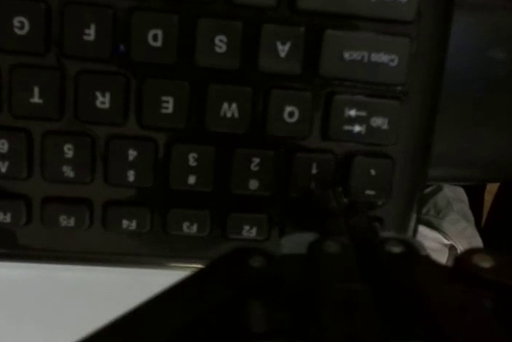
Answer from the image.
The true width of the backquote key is 1.4 cm.
